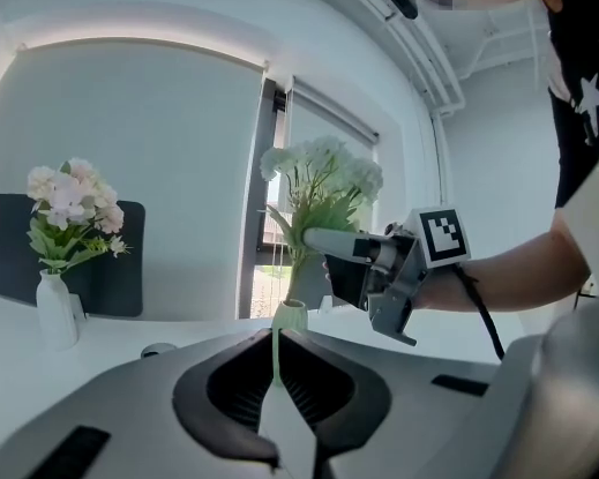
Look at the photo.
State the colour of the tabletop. White
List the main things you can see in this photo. Two vases of flowers, a white table, a dark chair back, a window with blinds, a person's arm and gripper devices are in view.
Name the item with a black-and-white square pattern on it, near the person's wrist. A hand-held gripper device
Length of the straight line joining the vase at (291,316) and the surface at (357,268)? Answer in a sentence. The distance from the vase at (291,316) to the surface at (357,268) is 0.104 metres.
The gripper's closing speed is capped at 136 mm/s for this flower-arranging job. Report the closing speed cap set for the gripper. The gripper's closing speed is capped at 136 mm/s.
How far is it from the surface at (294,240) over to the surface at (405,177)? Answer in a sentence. Going straight from the surface at (294,240) to the surface at (405,177) covers 1.032 metres.
